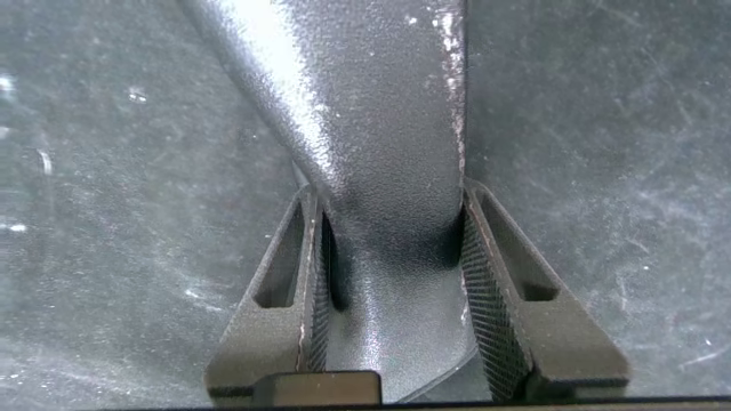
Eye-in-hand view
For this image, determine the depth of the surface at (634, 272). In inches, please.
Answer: 6.1 in
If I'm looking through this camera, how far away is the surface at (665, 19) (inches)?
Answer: 4.4 in
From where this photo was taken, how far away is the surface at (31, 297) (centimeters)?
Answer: 14.4 cm
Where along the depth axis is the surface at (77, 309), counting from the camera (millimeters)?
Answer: 148 mm
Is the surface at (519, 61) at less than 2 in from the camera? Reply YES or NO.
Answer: NO
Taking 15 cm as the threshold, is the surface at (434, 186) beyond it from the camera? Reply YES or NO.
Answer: NO
